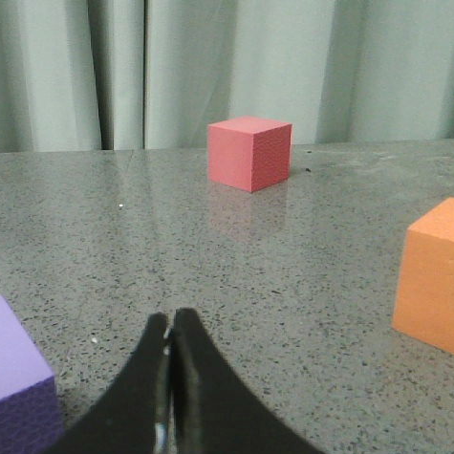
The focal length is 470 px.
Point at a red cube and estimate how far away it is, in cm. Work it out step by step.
Position in the image: (248, 151)
Edges: (208, 151), (290, 156)
Size in the image = sqrt((290 - 208)**2 + (156 - 151)**2) = 82 px
Physical size ~ 8.4 cm
Distance = focal length * physical size / size in the image = 470 * 8.4 / 82 = 48.1 cm
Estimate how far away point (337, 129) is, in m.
0.649
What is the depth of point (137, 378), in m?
0.082
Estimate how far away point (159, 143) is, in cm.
63.0
